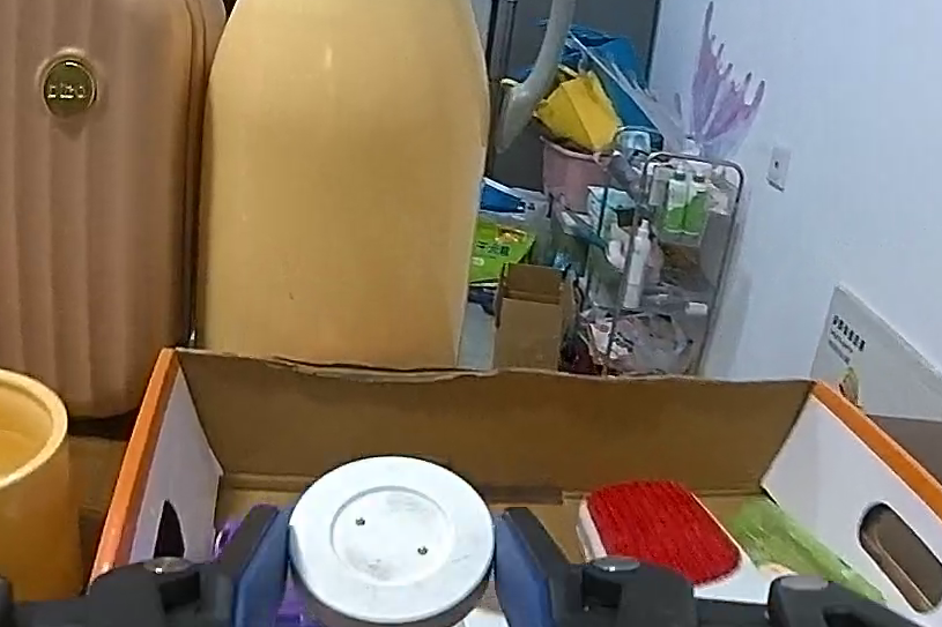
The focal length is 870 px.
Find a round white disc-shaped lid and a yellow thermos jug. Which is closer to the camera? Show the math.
Round white disc-shaped lid: at (392, 549), depth ≈ 14.4 cm
Yellow thermos jug: at (351, 125), depth ≈ 37.2 cm
Compare the depths: 14.4 < 37.2
Answer: round white disc-shaped lid
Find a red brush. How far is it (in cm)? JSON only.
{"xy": [651, 529], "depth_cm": 32.6}
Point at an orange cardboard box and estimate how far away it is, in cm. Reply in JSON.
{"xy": [847, 460], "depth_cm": 38.0}
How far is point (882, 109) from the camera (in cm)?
130.4
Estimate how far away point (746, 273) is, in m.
1.874
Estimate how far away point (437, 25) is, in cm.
37.8
